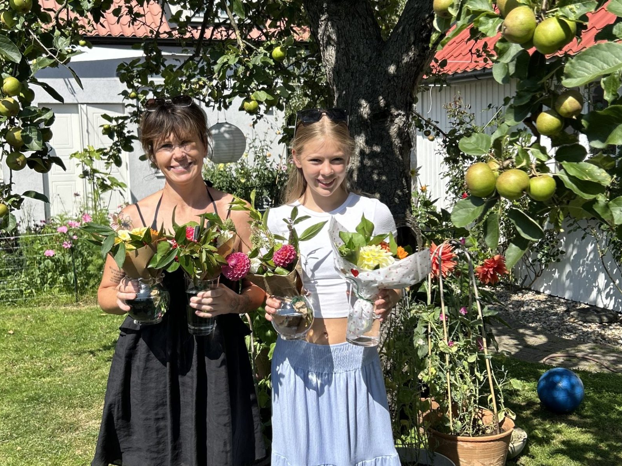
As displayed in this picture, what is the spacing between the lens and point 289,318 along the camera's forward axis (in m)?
2.18

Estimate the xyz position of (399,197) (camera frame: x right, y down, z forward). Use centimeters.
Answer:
(44, -18, 345)

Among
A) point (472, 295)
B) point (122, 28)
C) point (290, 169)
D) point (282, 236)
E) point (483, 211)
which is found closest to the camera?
point (483, 211)

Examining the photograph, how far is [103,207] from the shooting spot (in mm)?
9836

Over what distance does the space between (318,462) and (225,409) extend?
37 cm

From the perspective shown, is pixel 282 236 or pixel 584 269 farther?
pixel 584 269

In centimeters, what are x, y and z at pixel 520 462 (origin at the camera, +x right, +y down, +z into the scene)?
(108, 119, 353)

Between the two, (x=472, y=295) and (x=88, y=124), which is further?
(x=88, y=124)

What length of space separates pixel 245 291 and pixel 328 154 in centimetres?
55

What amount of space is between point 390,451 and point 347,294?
566 mm

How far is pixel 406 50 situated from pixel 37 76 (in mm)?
8852

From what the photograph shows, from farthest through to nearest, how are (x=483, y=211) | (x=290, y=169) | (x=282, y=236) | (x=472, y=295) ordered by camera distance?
(x=472, y=295) > (x=290, y=169) > (x=282, y=236) > (x=483, y=211)

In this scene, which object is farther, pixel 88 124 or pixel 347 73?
pixel 88 124

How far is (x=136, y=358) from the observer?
7.39 ft

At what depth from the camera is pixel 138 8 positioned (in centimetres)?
1052

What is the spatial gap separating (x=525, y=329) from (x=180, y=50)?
6.86 metres

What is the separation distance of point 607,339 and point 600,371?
3.45 ft

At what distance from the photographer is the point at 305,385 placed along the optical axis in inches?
90.6

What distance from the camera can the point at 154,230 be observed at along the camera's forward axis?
2.13 metres

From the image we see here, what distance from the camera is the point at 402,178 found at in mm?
3465

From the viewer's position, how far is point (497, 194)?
53.0 inches

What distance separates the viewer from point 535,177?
49.9 inches

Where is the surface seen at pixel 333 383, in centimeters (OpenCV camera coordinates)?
(7, 50, 228)
